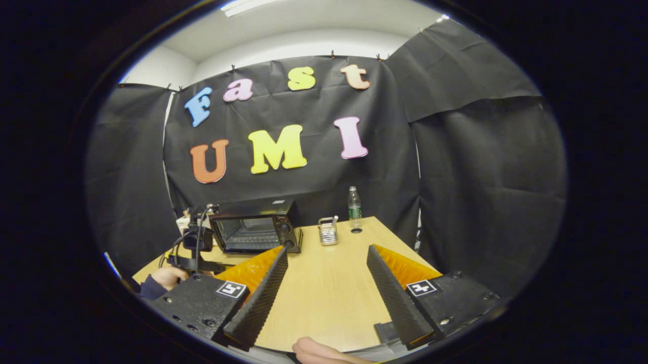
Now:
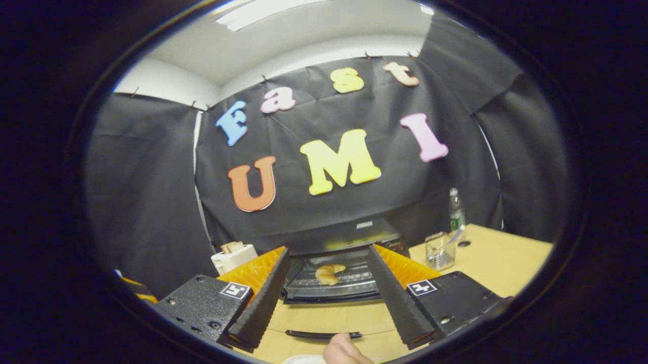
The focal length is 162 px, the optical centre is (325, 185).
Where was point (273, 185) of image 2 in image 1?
[224, 163]
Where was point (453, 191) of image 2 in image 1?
[352, 188]
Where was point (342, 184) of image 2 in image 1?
[275, 167]
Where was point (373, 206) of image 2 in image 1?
[296, 187]
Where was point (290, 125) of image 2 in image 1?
[244, 114]
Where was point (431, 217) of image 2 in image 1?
[340, 204]
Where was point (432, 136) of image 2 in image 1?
[357, 138]
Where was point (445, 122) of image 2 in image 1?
[377, 127]
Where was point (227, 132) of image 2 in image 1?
[192, 114]
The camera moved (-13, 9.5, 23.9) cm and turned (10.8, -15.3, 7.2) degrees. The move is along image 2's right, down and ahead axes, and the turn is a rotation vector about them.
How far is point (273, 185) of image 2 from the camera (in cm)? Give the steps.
In image 1: (224, 163)
Lens distortion: too large to triangulate
Estimated depth ≈ 81.7 cm
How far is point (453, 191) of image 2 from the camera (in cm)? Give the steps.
In image 1: (352, 188)
Lens distortion: too large to triangulate
Estimated depth ≈ 46.6 cm
